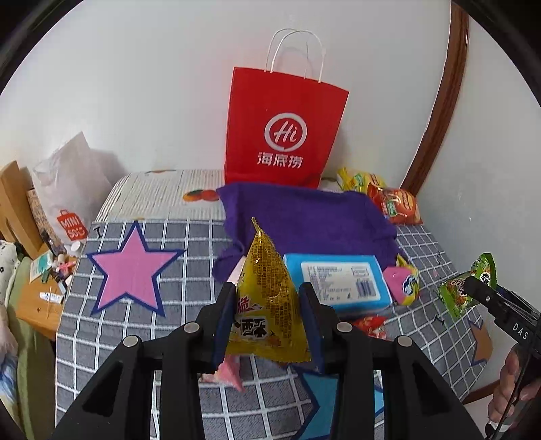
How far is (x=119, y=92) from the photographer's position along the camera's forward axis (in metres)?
0.306

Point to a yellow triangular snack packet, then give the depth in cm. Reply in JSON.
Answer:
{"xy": [266, 298], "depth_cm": 9.9}

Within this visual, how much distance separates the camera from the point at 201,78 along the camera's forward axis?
348 mm

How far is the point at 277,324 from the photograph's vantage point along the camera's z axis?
9.9 cm

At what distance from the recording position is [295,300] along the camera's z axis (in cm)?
10.6

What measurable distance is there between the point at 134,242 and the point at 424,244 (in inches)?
26.85

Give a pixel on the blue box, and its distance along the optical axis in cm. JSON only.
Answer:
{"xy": [338, 281], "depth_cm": 26.1}

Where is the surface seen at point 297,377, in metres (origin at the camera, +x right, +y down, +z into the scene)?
(0.038, 0.177, 0.212)

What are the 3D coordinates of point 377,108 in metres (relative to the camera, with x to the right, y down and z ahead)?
(0.325, -0.370, 0.461)

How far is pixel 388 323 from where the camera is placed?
0.280m

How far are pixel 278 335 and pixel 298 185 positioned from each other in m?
0.412

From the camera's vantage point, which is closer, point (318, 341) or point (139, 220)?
point (318, 341)

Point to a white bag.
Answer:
(70, 193)

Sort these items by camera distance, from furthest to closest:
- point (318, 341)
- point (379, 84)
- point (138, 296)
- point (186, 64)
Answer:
point (379, 84), point (186, 64), point (138, 296), point (318, 341)

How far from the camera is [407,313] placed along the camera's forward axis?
0.297 metres

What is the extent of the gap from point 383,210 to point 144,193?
569mm

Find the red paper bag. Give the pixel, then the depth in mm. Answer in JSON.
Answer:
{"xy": [284, 128], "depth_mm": 361}

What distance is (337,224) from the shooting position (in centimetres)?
43.4

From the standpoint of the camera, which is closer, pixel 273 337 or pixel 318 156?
pixel 273 337

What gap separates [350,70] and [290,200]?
1.273ft

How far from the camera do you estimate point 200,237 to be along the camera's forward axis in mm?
347
